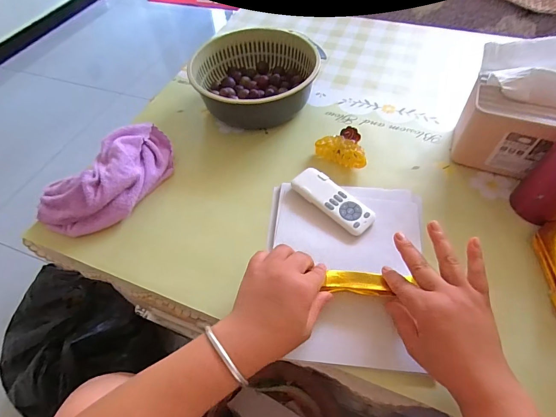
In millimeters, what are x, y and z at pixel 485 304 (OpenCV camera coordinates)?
(198, 92, 316)

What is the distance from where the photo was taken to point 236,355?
0.970ft

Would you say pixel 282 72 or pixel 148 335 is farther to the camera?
pixel 148 335

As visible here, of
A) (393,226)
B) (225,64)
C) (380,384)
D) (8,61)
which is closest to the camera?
(380,384)

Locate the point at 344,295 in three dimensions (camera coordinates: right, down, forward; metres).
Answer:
(0.077, 0.101, 0.384)

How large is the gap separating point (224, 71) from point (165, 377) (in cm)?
55.1

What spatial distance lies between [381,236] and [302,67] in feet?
1.171

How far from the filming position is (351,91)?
2.087ft

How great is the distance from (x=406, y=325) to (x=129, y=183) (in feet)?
1.310

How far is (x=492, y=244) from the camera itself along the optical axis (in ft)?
1.403

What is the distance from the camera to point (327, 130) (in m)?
0.579

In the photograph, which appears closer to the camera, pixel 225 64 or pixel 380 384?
pixel 380 384

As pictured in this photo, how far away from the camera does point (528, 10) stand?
991 millimetres

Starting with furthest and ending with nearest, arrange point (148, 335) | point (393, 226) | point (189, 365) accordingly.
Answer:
point (148, 335) > point (393, 226) > point (189, 365)

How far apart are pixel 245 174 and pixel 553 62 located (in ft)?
1.535

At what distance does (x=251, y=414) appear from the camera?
0.598 meters

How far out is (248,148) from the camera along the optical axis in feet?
1.880

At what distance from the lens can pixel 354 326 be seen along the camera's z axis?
37.4cm

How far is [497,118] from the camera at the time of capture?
438 mm

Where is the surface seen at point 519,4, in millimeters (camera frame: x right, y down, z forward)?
(727, -612, 994)

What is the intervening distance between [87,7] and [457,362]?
281.7 cm

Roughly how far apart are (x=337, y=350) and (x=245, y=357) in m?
0.121

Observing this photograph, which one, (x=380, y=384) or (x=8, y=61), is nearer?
(x=380, y=384)
